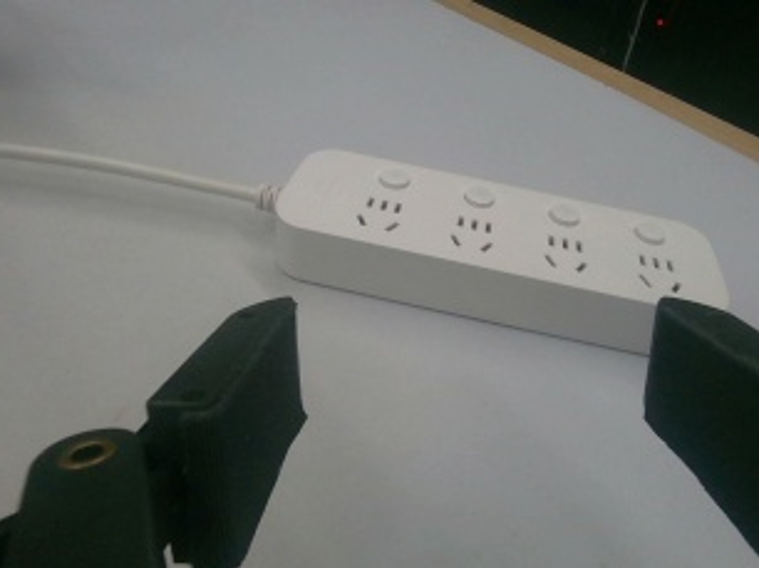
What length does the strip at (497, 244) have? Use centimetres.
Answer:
19.4
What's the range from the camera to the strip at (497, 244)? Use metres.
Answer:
0.231
